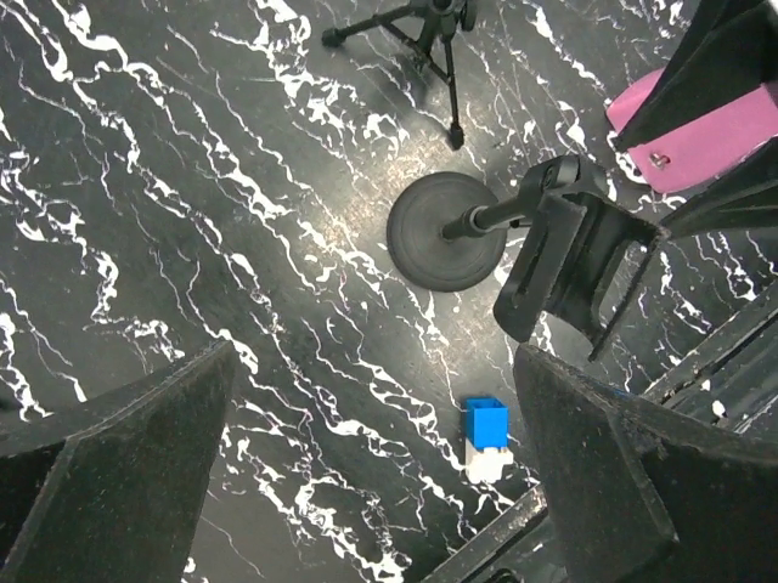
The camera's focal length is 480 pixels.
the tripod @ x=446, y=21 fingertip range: 0.313 metres
